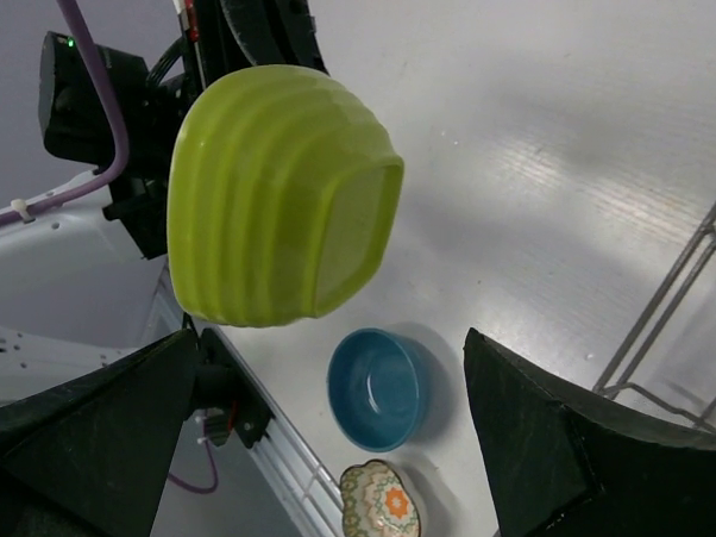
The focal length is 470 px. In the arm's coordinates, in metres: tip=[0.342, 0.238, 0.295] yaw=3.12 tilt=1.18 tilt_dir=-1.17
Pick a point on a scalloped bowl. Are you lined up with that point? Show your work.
Scalloped bowl: at (381, 518)
Where the gripper would land, going straight down: (603, 344)
Offset right in the picture ≈ -0.213 m
Offset up in the picture ≈ -0.174 m
Picture right, in the arm's axes = (cos(yaw), sin(yaw)) = (cos(3.12), sin(3.12)) = (-1.000, 0.022)
Picture up, in the arm's axes = (-sin(yaw), cos(yaw)) = (-0.022, -1.000)
Move = offset right * picture right + offset up * picture up = -0.213 * (-1.000, 0.022) + (-0.174) * (-0.022, -1.000) = (0.217, 0.169) m
Target = tip + move = (0.342, 0.238) + (0.217, 0.169) = (0.559, 0.407) m
Distance to move = sqrt(0.217^2 + 0.169^2) = 0.275 m
Lined up (within 0.02 m)? 0.275 >= 0.02, so no
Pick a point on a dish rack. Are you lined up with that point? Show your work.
Dish rack: at (614, 381)
Where the gripper would land, going straight down: (603, 344)
Offset right in the picture ≈ 0.005 m
Offset up in the picture ≈ -0.028 m
Picture right, in the arm's axes = (cos(yaw), sin(yaw)) = (cos(3.12), sin(3.12)) = (-1.000, 0.022)
Picture up, in the arm's axes = (-sin(yaw), cos(yaw)) = (-0.022, -1.000)
Move = offset right * picture right + offset up * picture up = 0.005 * (-1.000, 0.022) + (-0.028) * (-0.022, -1.000) = (-0.004, 0.028) m
Target = tip + move = (0.342, 0.238) + (-0.004, 0.028) = (0.338, 0.266) m
Distance to move = sqrt((-0.004)^2 + 0.028^2) = 0.028 m
Lined up (within 0.02 m)? 0.028 >= 0.02, so no
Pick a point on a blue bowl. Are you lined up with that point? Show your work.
Blue bowl: at (376, 374)
Where the gripper would land, going straight down: (603, 344)
Offset right in the picture ≈ -0.217 m
Offset up in the picture ≈ -0.032 m
Picture right, in the arm's axes = (cos(yaw), sin(yaw)) = (cos(3.12), sin(3.12)) = (-1.000, 0.022)
Picture up, in the arm's axes = (-sin(yaw), cos(yaw)) = (-0.022, -1.000)
Move = offset right * picture right + offset up * picture up = -0.217 * (-1.000, 0.022) + (-0.032) * (-0.022, -1.000) = (0.218, 0.027) m
Target = tip + move = (0.342, 0.238) + (0.218, 0.027) = (0.560, 0.265) m
Distance to move = sqrt(0.218^2 + 0.027^2) = 0.220 m
Lined up (within 0.02 m)? 0.220 >= 0.02, so no
